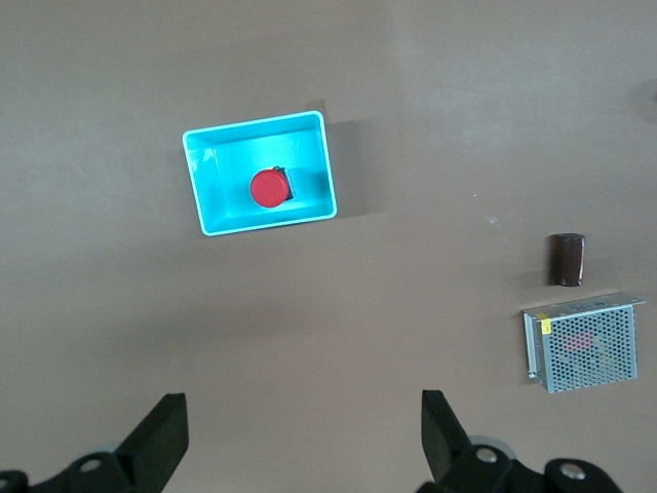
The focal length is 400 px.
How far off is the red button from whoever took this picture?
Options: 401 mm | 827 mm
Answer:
401 mm
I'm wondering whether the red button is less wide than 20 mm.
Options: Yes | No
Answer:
No
